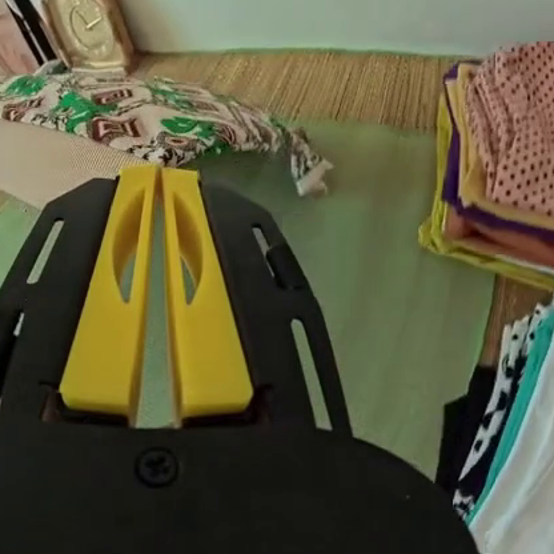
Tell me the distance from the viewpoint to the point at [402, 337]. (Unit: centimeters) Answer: About 57.1 cm.
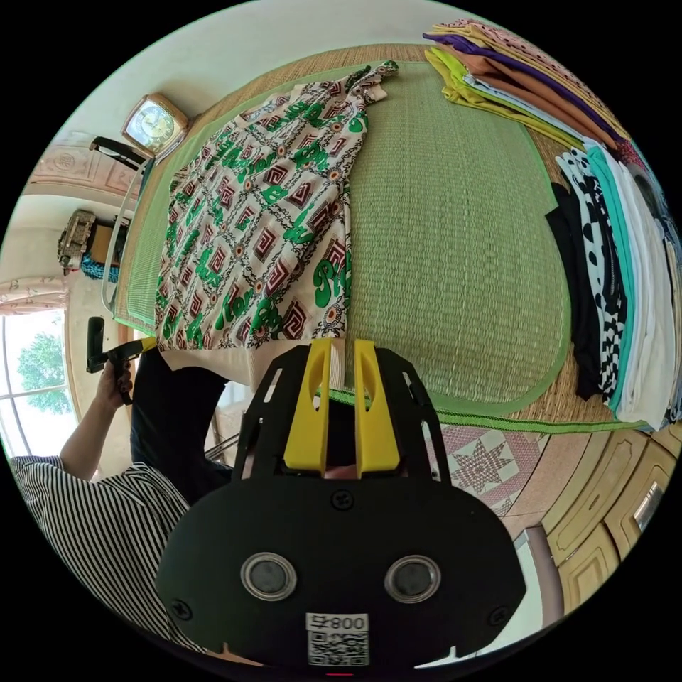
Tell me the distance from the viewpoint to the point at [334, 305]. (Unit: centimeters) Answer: About 21.7 cm.
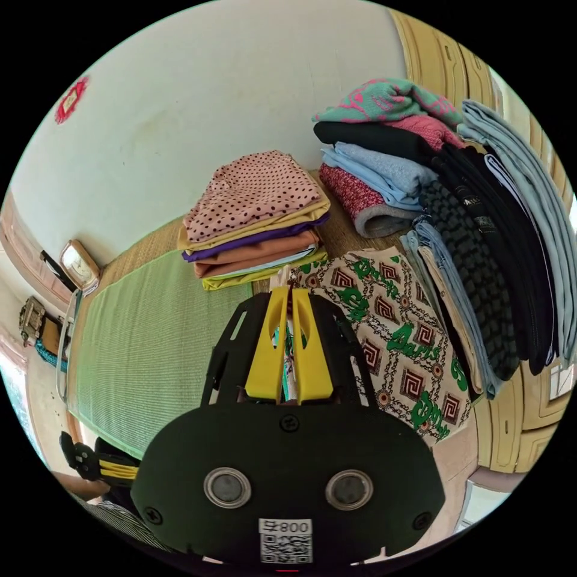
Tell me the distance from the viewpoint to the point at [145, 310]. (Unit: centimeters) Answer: About 49.0 cm.
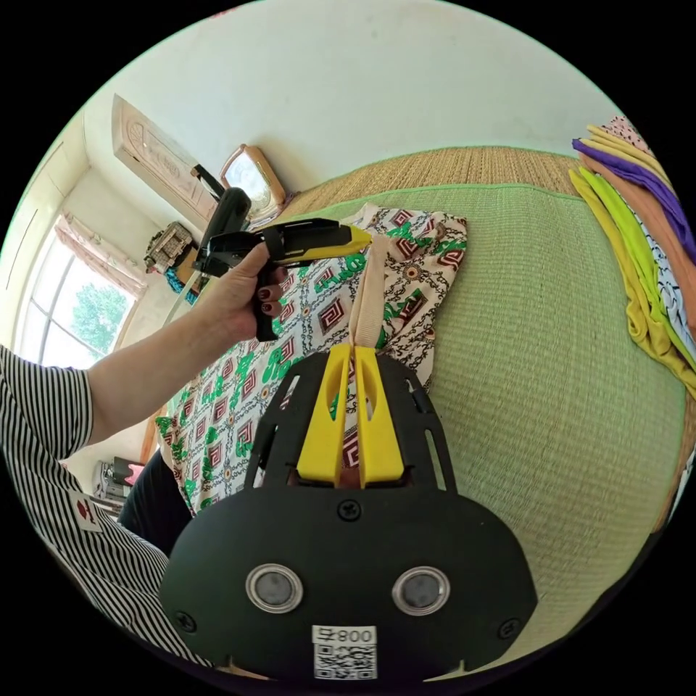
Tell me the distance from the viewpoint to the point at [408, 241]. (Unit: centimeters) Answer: About 24.5 cm.
